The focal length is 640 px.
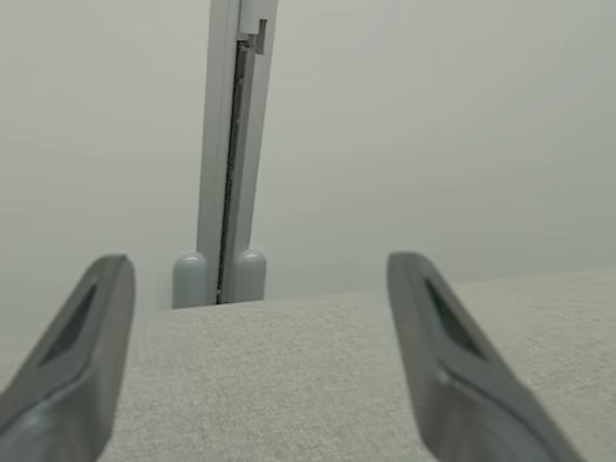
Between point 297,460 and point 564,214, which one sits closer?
point 297,460

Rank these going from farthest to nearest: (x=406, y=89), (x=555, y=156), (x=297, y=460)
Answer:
(x=555, y=156)
(x=406, y=89)
(x=297, y=460)

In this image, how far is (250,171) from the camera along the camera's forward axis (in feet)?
2.393

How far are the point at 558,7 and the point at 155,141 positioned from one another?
0.515 m

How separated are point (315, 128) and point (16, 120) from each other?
0.320m

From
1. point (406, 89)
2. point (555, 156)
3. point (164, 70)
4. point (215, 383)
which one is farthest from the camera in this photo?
point (555, 156)

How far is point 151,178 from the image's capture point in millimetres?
686

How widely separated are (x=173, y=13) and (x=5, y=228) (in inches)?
11.03

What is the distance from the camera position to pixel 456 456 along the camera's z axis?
0.257 ft

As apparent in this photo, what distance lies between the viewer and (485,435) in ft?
0.237

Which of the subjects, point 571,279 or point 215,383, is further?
point 571,279

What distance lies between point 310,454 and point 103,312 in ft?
0.704

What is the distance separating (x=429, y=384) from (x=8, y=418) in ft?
0.168

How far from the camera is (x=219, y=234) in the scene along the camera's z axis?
0.752 m

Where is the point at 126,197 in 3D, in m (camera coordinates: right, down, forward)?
(-0.197, -0.036, 0.684)

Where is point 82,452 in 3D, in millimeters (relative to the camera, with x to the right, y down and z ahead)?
(-29, 28, 80)

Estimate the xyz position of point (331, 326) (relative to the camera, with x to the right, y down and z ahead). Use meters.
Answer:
(0.014, 0.060, 0.402)

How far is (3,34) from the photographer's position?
57.1 cm

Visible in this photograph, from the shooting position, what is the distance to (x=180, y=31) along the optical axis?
2.077 ft

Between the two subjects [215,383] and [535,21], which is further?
[535,21]

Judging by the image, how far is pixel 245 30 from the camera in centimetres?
66.1

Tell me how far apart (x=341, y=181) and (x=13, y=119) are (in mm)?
374

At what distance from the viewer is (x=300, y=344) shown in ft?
1.236
